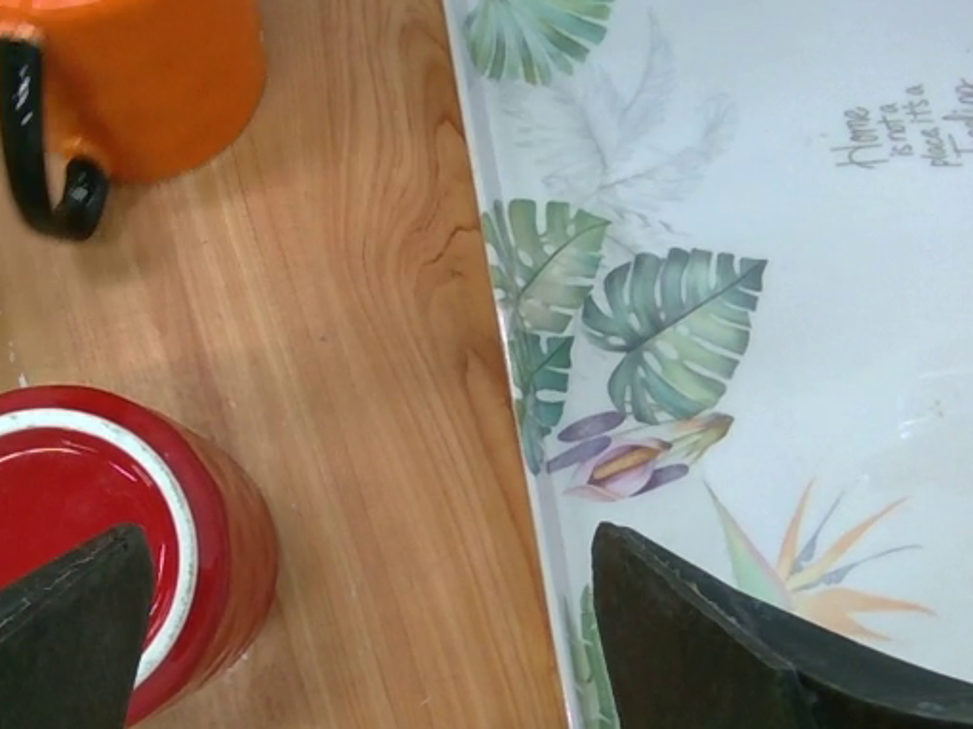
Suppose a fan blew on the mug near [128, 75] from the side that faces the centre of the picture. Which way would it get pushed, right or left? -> left
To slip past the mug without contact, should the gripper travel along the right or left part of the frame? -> right
